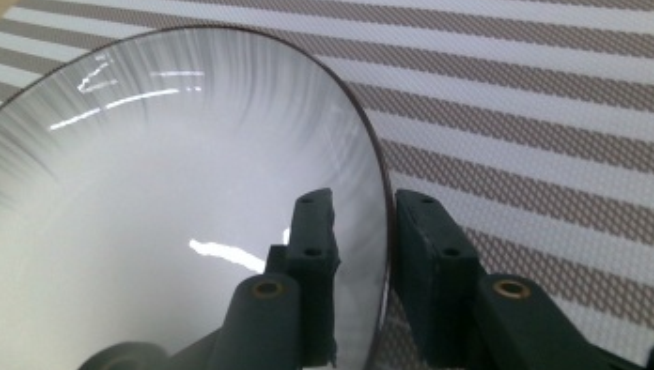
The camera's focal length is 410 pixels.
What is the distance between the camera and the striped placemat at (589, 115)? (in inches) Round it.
Roughly 5 in.
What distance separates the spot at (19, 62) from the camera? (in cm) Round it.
About 24 cm.
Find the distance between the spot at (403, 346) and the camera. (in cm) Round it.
Somewhere near 11 cm.
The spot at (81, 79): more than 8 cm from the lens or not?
Yes
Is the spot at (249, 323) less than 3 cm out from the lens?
No
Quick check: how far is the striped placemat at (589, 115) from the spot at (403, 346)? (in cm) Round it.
I get 10 cm.
